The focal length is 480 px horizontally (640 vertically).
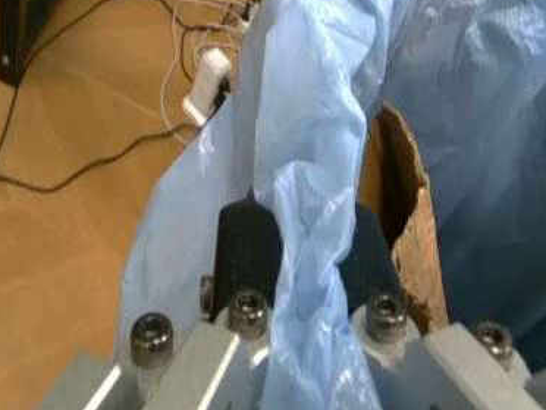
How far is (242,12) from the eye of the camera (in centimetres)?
178.3

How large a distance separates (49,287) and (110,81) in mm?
528

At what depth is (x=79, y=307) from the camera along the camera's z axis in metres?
0.978

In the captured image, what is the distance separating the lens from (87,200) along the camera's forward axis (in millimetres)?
1110

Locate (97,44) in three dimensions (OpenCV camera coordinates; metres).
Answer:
(-0.518, -0.354, 1.376)

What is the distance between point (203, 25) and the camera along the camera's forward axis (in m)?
1.652

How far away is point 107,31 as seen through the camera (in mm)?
1424

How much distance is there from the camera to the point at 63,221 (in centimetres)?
105.7

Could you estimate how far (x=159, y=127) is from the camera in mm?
1325

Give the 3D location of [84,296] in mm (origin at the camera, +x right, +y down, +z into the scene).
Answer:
(-401, 145, 995)

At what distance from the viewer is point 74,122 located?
1.201 metres

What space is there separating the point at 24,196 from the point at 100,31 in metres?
0.530

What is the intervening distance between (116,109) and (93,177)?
0.203 meters

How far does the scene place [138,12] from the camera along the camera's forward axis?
5.031ft

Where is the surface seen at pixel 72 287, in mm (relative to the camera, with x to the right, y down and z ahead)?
(-425, 131, 993)

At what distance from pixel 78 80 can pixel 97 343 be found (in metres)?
0.602
